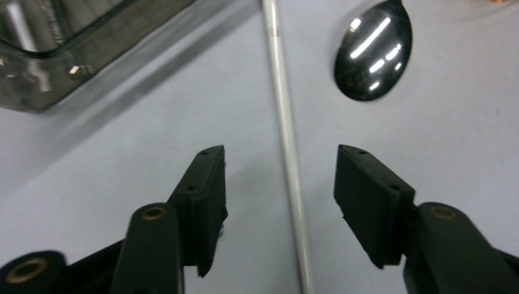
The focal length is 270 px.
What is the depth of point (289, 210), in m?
0.143
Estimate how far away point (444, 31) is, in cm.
15.0
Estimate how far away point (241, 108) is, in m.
0.144
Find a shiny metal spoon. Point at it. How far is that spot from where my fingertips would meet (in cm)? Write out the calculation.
Where the fingertips would meet: at (283, 162), depth ≈ 11.2 cm
Shiny metal spoon: at (372, 55), depth ≈ 14.5 cm
Ahead = object depth - fingertip depth = 14.5 - 11.2 = 3.3 cm
Right of the fingertips ≈ 5.2 cm
Down from the fingertips ≈ -5.6 cm
Distance = √(ahead² + right² + down²) = √(3.3² + 5.2² + (-5.6)²) = 8.3 cm
